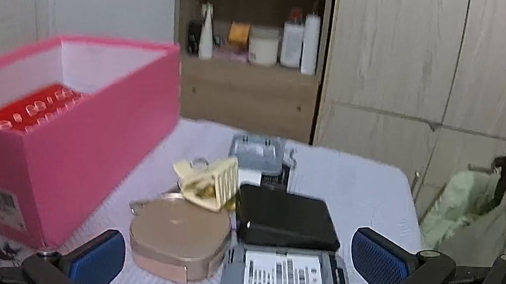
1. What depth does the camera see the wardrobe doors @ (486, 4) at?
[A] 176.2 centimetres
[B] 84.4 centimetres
[B]
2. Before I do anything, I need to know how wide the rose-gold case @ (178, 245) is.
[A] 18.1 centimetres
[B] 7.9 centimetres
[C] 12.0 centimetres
[B]
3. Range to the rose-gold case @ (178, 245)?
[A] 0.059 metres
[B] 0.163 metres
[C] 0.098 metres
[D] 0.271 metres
[D]
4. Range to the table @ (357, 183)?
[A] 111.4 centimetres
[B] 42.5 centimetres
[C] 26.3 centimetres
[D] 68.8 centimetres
[B]
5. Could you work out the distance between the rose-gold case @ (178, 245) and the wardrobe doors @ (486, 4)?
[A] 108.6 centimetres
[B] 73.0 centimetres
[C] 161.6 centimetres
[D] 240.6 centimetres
[A]
